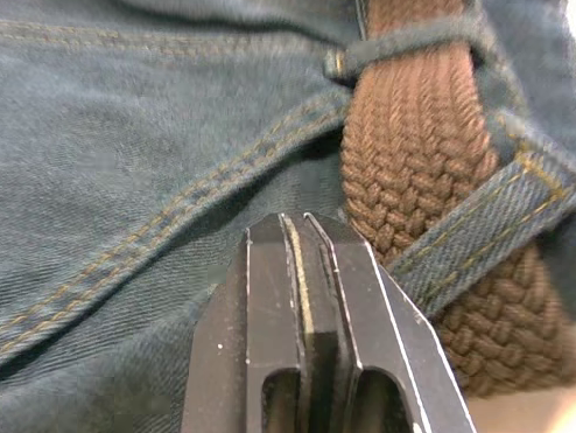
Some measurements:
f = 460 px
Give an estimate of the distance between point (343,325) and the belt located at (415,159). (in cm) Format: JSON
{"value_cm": 5.0}
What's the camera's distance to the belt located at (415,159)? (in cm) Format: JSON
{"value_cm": 9.9}
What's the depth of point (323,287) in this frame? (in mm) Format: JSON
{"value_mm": 66}
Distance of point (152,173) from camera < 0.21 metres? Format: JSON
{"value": true}
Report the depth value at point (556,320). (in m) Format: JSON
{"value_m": 0.079}
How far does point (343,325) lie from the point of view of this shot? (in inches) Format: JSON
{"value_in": 2.4}
